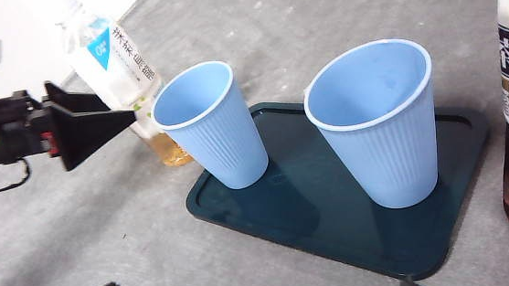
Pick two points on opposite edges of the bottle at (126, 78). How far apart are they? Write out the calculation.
Actual span ≈ 6.1 cm
Opposite edges: (102, 100), (146, 62)
Apparent span = sqrt((146 - 102)^2 + (100 - 62)^2) = 58 px
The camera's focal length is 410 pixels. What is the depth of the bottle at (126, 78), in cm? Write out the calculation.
Depth = focal length * actual span / apparent span = 410 * 6.1 / 58 = 43.1 cm
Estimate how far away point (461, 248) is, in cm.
29.3
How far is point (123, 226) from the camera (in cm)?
48.3
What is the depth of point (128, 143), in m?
0.590
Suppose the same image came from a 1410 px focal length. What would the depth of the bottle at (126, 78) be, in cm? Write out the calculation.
Depth = focal length * actual span / apparent span = 1410 * 6.1 / 58 = 148.3 cm
